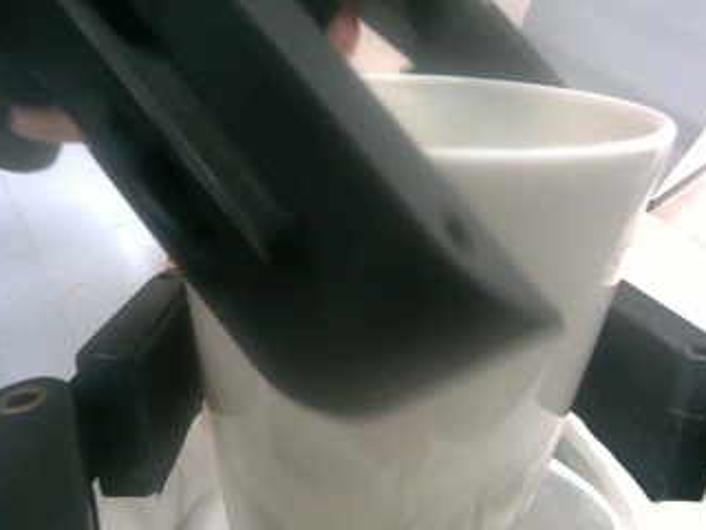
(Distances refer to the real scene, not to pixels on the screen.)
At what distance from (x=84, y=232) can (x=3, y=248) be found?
4.5 centimetres

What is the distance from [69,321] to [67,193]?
0.111m

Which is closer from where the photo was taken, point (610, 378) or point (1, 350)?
point (610, 378)

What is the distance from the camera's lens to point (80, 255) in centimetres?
28.5

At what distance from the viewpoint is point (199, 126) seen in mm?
66

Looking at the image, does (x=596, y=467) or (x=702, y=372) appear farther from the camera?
(x=596, y=467)

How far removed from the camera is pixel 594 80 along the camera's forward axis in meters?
1.592

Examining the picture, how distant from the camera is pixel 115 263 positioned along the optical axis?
0.286 metres

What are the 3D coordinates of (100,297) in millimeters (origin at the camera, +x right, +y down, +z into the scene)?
(-144, 18, 267)

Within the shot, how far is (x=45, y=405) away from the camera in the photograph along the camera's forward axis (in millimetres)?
60

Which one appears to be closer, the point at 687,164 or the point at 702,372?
the point at 702,372

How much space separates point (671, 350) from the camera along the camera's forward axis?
6.8cm

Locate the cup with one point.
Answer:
(552, 175)

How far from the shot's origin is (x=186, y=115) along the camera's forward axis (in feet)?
0.218

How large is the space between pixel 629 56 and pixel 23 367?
1.762 metres

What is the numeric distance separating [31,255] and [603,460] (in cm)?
31.1

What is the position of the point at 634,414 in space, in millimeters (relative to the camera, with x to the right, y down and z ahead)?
(43, 23, 75)

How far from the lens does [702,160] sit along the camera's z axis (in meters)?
1.725
